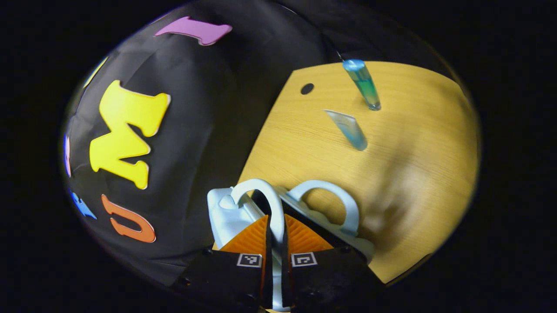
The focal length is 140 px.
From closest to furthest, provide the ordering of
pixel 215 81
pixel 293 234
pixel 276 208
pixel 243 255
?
1. pixel 243 255
2. pixel 293 234
3. pixel 276 208
4. pixel 215 81

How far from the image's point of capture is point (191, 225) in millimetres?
405

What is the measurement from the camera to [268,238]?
0.10 metres

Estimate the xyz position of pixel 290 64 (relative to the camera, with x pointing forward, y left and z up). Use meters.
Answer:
(0.398, -0.048, 0.395)

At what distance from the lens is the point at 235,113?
0.37 m

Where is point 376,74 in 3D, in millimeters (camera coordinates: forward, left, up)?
(242, -277, 266)

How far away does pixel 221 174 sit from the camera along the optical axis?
419mm

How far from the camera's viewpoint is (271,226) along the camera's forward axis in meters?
0.11

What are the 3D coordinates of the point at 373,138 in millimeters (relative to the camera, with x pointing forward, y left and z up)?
(229, -194, 46)

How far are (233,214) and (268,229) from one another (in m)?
0.06

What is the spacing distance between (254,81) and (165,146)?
0.34 metres

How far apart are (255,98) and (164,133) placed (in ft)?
0.97

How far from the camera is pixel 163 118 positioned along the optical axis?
0.838ft

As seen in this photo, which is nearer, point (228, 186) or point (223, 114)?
point (223, 114)

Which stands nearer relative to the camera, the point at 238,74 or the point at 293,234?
the point at 293,234

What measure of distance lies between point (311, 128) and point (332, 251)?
1.047 ft

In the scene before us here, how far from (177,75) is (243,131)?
0.957 feet

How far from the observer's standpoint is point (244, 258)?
0.198ft

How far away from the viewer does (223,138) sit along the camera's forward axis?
381mm

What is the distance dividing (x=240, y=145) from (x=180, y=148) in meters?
0.19

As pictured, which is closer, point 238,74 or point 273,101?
point 238,74

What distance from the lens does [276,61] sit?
0.36 meters

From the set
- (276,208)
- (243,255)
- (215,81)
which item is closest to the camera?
(243,255)
